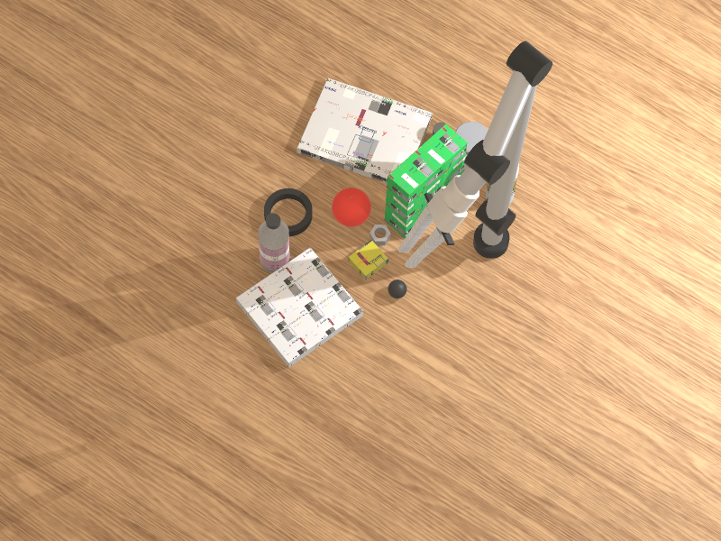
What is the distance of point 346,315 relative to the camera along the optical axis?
440.8cm

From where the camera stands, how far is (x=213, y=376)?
4372mm

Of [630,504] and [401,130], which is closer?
[630,504]

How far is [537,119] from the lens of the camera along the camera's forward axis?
463.7cm

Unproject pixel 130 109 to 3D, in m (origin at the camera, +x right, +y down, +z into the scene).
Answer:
(-0.499, -0.348, 4.627)

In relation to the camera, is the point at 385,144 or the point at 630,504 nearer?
the point at 630,504

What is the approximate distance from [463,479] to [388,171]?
69.6cm

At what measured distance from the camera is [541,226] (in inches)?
178.31

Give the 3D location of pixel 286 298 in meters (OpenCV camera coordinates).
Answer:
(-0.154, 0.057, 4.421)

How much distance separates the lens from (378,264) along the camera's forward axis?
14.629ft

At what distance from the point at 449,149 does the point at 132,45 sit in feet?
2.61

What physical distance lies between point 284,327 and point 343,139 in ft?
1.50

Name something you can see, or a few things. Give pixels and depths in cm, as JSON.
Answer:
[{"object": "ball", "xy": [397, 288], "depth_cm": 442.0}]

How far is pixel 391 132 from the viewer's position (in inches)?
180.71

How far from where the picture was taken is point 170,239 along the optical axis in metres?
4.50

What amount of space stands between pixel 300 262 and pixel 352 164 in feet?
0.84

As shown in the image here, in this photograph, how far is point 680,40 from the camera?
4727 mm
